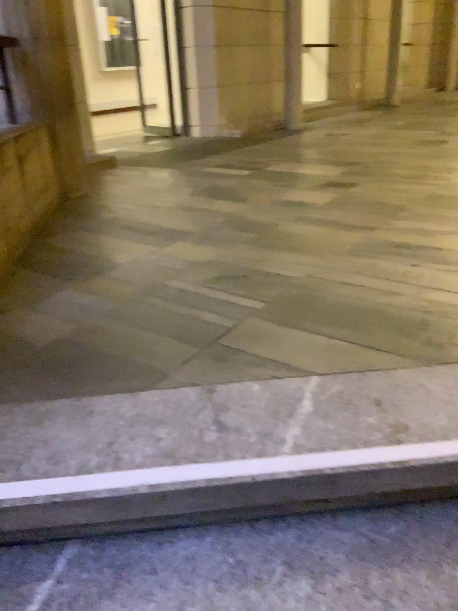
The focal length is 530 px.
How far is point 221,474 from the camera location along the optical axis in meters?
1.11

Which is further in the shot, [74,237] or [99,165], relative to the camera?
[99,165]

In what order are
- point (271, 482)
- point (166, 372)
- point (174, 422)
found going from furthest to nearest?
point (166, 372), point (174, 422), point (271, 482)

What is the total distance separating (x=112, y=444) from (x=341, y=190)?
2.56 m

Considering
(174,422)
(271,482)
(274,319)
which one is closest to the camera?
(271,482)

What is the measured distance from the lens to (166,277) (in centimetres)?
212

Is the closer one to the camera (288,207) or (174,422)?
(174,422)

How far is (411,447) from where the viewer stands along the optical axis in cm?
115

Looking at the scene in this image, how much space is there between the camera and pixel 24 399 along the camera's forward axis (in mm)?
1391

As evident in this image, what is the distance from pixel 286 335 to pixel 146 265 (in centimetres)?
85

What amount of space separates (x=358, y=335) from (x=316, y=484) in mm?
601

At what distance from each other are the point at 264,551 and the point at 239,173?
320 centimetres

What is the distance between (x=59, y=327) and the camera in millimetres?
1758

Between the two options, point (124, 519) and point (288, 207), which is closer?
point (124, 519)

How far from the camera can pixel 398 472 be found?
3.74 ft

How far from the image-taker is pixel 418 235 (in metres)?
2.48

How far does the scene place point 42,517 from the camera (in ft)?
3.61

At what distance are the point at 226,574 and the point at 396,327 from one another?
90 cm

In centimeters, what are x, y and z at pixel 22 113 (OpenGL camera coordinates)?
(-122, 114, -314)

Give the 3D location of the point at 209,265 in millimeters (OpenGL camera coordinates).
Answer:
(-82, 167, -2220)

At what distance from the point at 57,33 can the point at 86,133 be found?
4.24 ft

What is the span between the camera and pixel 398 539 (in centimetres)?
113

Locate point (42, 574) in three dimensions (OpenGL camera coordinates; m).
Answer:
(-0.38, -0.54, -1.09)
